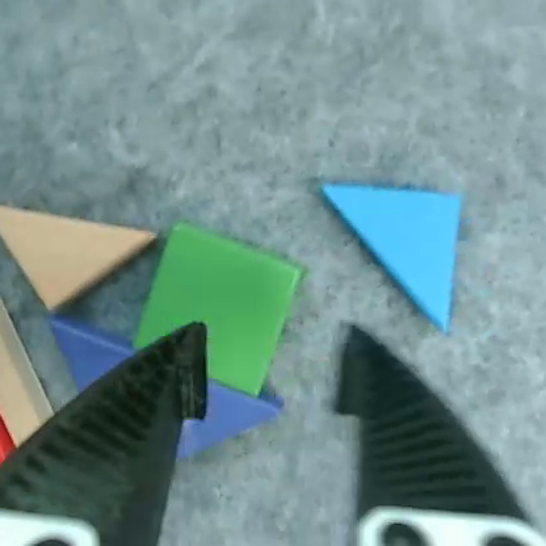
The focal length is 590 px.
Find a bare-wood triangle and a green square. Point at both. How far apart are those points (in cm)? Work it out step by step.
Bare-wood triangle: at (63, 253), depth ≈ 15.4 cm
Green square: at (214, 280), depth ≈ 15.1 cm
Gap in the image plane ≈ 4.0 cm
Depth gap = 15.4 - 15.1 = 0.3 cm
Total distance = √(gap in the image plane² + depth gap²) = √(4.0² + 0.3²) = 4.0 cm
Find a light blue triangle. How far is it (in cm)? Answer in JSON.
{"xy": [407, 227], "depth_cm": 14.7}
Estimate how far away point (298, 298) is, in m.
0.159
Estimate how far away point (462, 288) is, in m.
0.155
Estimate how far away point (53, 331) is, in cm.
16.5
